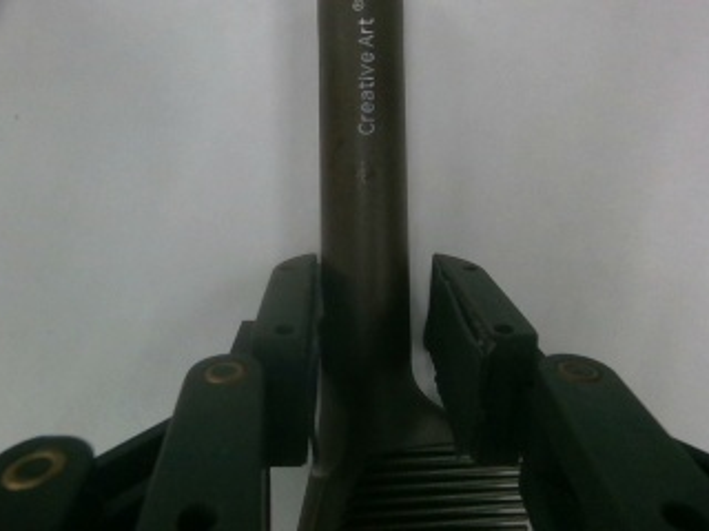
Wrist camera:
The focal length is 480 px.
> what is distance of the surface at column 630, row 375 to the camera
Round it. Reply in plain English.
0.12 m or so.
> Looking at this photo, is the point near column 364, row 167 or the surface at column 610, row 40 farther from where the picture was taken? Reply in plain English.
It would be the surface at column 610, row 40.
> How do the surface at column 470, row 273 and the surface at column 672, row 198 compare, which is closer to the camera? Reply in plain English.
The surface at column 470, row 273 is closer.
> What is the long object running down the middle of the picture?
It looks like a dark comb with a long handle and a row of teeth.
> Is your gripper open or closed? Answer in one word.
Open
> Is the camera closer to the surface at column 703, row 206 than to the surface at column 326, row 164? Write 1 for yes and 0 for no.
0
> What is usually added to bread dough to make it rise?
Yeast
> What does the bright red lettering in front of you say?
The lettering is white, and says "Creative Art".
